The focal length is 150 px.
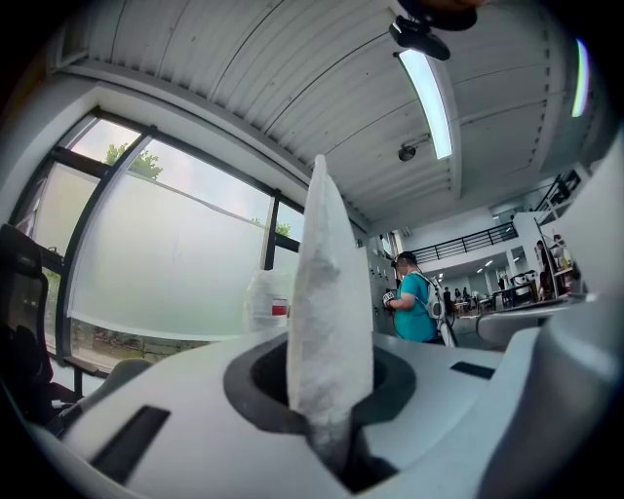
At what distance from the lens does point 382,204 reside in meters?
2.472

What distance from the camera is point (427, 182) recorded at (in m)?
1.881

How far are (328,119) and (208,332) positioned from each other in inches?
93.08

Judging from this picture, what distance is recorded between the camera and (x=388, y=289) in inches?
77.00

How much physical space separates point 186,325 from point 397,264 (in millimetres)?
2093

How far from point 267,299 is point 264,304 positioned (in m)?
0.032

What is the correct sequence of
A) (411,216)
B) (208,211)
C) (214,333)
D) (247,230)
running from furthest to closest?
(411,216) > (247,230) > (208,211) > (214,333)

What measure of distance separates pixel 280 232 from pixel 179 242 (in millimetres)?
1124

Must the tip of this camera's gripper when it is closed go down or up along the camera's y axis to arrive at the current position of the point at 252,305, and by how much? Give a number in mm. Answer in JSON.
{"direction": "down", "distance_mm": 260}

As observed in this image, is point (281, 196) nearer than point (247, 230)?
No

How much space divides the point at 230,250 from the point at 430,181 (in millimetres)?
2960

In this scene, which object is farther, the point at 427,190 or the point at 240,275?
the point at 427,190

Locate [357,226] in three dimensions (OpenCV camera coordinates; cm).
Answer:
(91.7, -48.2, 283.7)

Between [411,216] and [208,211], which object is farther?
[411,216]

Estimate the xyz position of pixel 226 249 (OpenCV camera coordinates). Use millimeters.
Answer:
(-818, -7, 1312)

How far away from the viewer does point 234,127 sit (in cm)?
113.9

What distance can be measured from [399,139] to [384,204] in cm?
124.5

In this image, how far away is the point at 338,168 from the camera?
73.10 inches

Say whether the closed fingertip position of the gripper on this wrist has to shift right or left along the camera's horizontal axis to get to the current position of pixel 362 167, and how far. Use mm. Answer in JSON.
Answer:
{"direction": "right", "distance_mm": 692}

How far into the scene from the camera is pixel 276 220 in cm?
173.3

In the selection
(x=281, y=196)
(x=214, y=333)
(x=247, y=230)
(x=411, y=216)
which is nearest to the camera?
(x=214, y=333)

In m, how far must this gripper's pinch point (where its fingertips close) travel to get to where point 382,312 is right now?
1.903

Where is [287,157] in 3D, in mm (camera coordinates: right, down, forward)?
(-293, -1138, 1604)

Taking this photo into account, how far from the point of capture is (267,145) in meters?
1.410

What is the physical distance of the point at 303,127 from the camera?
4.422ft

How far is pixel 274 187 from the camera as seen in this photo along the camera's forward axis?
1.849m

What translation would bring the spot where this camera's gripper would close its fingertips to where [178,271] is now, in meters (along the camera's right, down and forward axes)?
(-1.097, 0.118, 0.857)
